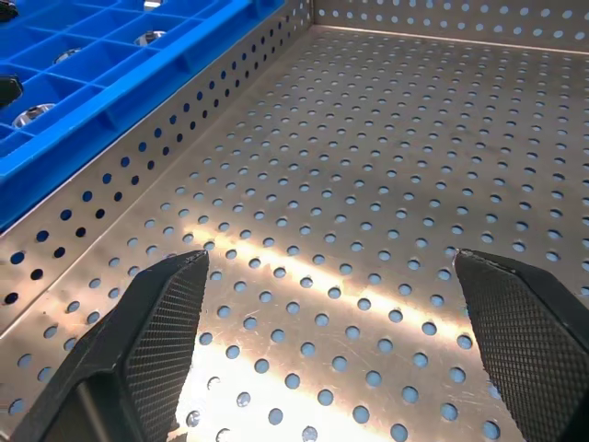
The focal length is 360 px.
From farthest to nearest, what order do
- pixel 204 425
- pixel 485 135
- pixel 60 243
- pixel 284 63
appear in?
pixel 284 63 → pixel 485 135 → pixel 60 243 → pixel 204 425

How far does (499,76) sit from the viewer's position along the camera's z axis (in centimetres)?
35.6

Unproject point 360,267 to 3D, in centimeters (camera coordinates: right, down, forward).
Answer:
(4.6, 3.0, 23.5)

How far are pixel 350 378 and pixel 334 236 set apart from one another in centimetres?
9.6

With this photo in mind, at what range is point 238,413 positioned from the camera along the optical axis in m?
0.187

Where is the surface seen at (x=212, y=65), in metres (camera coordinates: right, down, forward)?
(-0.068, -0.138, 0.324)

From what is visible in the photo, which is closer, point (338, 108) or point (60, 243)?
point (60, 243)

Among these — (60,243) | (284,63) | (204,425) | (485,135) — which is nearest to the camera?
(204,425)

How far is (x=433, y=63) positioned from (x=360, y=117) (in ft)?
0.383

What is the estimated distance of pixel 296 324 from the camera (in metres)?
0.214

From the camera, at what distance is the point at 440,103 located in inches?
13.40

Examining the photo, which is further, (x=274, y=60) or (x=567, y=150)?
(x=274, y=60)

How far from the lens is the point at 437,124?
1.066ft

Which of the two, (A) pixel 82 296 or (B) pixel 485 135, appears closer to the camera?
(A) pixel 82 296

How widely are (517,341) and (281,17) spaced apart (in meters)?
0.414

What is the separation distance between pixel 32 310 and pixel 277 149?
0.218 m

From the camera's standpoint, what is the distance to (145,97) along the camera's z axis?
273mm

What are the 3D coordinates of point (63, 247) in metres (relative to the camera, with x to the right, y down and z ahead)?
(-0.151, 0.018, 0.243)

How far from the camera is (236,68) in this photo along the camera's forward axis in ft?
1.166

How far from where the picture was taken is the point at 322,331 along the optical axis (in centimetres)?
21.0

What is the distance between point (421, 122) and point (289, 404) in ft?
0.851

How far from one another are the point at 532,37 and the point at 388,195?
0.902 ft

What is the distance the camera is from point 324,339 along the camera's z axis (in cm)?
20.7
